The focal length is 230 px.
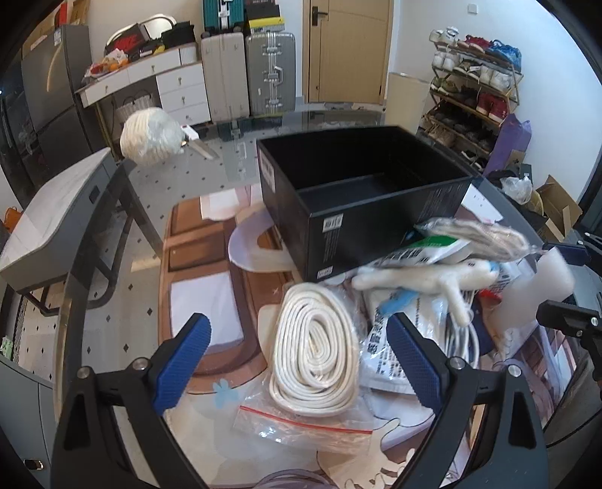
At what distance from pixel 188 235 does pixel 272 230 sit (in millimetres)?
85

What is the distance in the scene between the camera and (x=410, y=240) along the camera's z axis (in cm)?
18.7

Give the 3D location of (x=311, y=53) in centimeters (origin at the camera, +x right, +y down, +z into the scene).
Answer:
(11.2, -176.5, 152.2)

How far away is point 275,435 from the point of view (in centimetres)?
10.7

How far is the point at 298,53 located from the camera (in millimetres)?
1495

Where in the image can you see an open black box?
(361, 196)

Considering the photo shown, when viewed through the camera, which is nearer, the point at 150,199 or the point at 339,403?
the point at 339,403

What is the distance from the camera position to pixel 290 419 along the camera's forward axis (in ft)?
0.376

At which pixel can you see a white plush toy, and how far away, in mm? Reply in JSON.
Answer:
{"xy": [425, 278], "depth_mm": 131}

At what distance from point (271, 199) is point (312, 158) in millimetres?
65

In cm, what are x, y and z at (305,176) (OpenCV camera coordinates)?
(0.6, -7.6, 23.1)

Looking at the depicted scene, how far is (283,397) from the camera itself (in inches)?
4.83

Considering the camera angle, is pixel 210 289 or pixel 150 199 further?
pixel 150 199

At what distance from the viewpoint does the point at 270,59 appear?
3.783 ft

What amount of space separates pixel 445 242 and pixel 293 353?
0.120 m

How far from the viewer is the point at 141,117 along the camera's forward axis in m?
0.268

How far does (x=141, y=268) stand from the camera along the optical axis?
69.8cm

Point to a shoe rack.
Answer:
(474,94)

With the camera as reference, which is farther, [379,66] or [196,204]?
[379,66]

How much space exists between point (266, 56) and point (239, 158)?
4.647 ft
